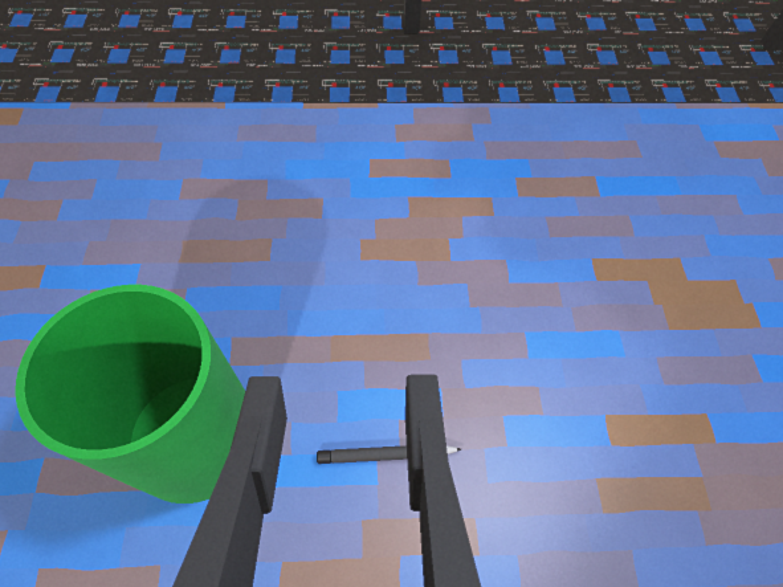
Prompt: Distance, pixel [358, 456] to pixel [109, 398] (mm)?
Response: around 162 millimeters

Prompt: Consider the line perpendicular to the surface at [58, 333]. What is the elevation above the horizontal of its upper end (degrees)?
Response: around 0°

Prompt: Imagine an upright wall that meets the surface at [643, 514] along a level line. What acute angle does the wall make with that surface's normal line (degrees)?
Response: around 0°

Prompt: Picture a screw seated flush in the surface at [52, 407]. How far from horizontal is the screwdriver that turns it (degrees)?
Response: around 0°

